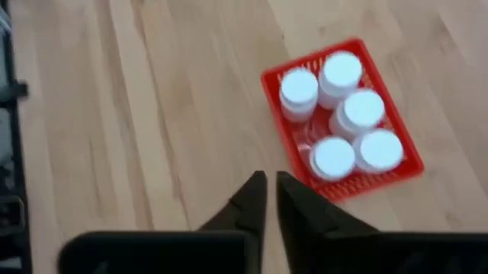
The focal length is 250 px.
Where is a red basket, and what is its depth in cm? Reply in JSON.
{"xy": [300, 134], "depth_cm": 30.6}
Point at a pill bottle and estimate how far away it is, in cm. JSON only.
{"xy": [358, 115], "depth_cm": 22.9}
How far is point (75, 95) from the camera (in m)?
0.379
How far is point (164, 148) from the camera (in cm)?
33.5
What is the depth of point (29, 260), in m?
0.338
